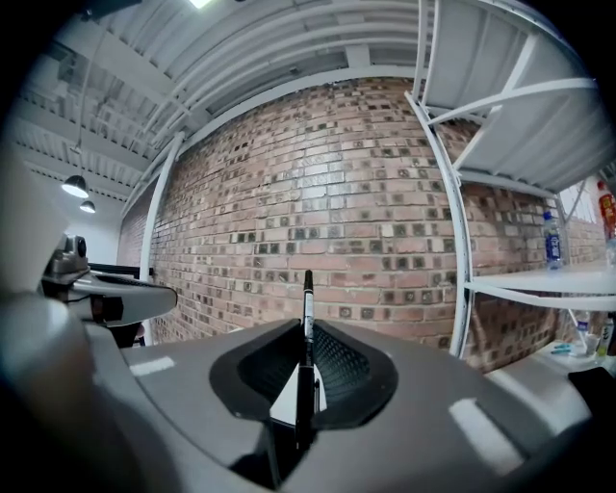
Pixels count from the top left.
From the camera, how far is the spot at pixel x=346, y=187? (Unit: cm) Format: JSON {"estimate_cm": 57.8}
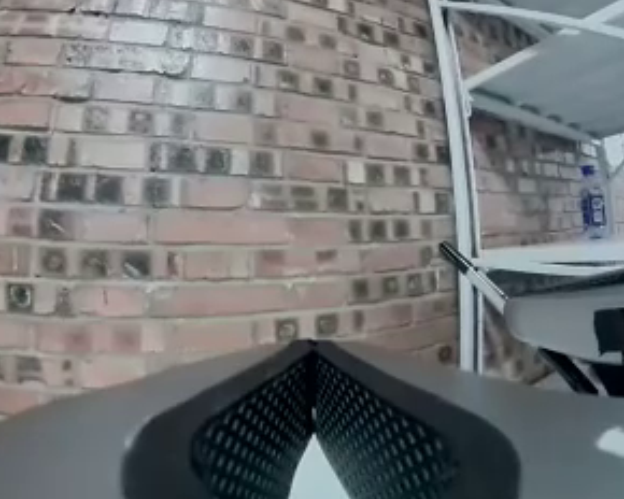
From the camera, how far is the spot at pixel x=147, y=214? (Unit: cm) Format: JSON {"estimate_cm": 50.5}
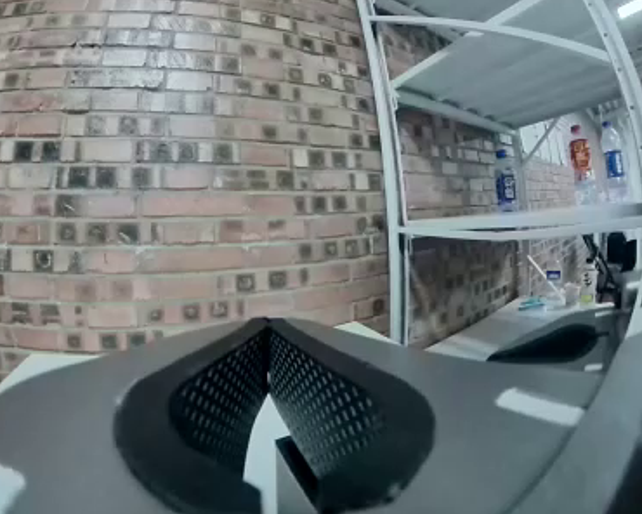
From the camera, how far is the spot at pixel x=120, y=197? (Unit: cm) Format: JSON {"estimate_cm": 44.0}
